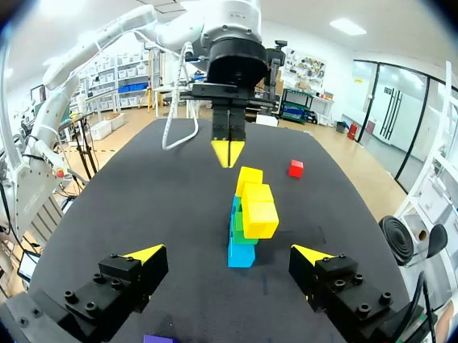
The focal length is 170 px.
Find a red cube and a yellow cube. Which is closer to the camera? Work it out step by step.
Red cube: at (296, 165), depth ≈ 37.6 cm
Yellow cube: at (258, 214), depth ≈ 16.6 cm
Comparison: 16.6 < 37.6
Closer: yellow cube
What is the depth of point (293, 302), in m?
0.169
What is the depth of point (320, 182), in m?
0.384
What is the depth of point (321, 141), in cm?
285.0
